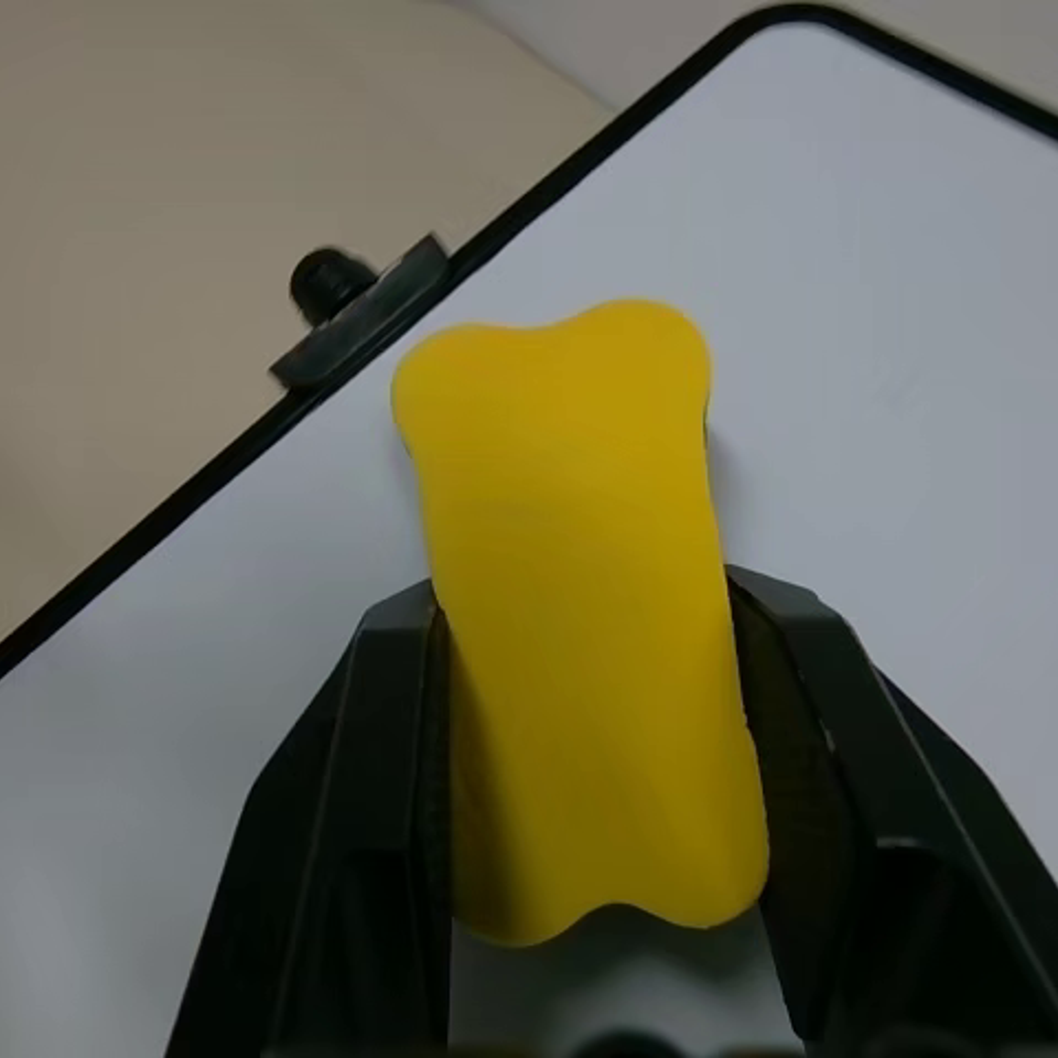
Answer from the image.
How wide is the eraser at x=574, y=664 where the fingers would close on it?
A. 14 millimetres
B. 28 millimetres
B
